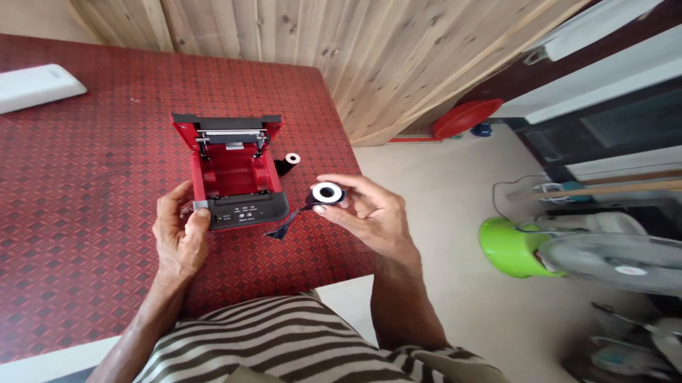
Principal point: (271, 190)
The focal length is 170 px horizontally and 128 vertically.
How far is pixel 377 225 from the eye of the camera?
18.7cm

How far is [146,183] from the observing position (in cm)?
30.1

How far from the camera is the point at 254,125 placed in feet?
0.64

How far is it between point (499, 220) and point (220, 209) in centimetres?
267.1

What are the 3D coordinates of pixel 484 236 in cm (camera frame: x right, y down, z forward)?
(189.8, 54.9, 152.3)

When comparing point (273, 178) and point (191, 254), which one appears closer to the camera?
point (191, 254)

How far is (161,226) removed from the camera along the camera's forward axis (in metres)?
0.20

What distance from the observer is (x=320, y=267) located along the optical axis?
0.31 metres

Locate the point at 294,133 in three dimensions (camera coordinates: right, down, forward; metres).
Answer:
(0.056, -0.177, 0.403)

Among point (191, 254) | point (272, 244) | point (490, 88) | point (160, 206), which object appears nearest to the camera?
point (191, 254)

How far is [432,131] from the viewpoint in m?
1.55

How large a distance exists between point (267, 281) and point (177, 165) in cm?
31.6

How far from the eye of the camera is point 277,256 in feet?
1.00

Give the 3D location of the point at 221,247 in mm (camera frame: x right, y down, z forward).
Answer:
(-85, 129, 290)

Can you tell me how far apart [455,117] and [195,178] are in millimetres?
2186

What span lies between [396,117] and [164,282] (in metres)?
1.41

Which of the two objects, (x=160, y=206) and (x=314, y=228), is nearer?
(x=160, y=206)

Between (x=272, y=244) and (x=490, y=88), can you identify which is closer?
(x=272, y=244)

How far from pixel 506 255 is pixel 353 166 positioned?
2.48 meters

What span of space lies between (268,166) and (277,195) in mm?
67

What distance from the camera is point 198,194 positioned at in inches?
8.92

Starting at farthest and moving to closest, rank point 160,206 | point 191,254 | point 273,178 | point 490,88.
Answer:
point 490,88 > point 273,178 > point 160,206 > point 191,254

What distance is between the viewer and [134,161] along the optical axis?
12.11 inches
